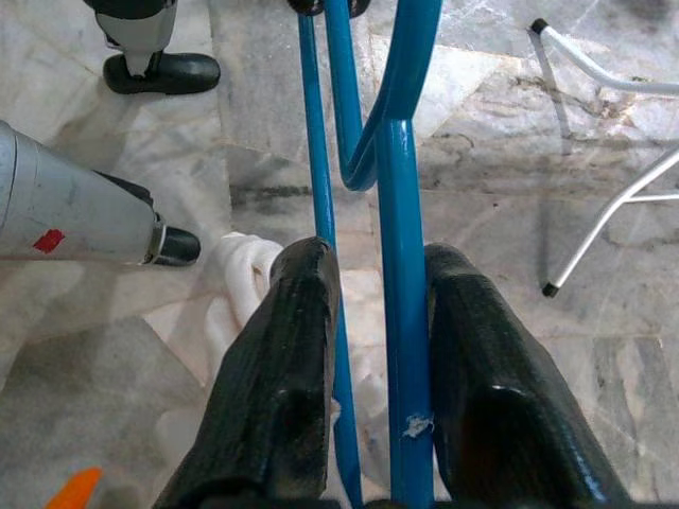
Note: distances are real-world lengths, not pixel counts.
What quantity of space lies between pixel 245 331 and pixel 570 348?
3.388 ft

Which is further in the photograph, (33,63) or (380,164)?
(33,63)

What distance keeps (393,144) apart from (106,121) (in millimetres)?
788

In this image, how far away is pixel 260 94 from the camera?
2.581 feet

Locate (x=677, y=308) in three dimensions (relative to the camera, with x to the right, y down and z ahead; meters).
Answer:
(0.796, 0.136, 1.009)

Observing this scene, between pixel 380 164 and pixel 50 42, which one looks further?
pixel 50 42

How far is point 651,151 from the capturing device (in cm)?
100.1

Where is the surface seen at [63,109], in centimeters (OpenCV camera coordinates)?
(-46.4, -23.6, 72.2)

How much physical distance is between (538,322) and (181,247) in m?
0.73

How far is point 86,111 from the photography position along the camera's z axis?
728mm

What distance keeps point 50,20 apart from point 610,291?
1223 millimetres

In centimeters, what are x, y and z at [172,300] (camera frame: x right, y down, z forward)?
(-28.8, 8.8, 74.5)

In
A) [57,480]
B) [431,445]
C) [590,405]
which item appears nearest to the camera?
[431,445]

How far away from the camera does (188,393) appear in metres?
0.75

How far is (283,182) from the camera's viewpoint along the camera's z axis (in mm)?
791

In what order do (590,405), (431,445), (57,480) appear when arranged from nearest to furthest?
(431,445) < (57,480) < (590,405)

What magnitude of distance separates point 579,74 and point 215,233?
0.86 m

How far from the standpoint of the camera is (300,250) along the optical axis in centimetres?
9.6

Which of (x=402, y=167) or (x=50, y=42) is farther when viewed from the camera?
(x=50, y=42)

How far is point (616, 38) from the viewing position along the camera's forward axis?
986mm

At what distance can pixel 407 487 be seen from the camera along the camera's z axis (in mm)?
74

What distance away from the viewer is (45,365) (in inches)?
27.81

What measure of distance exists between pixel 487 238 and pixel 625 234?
1.167 feet
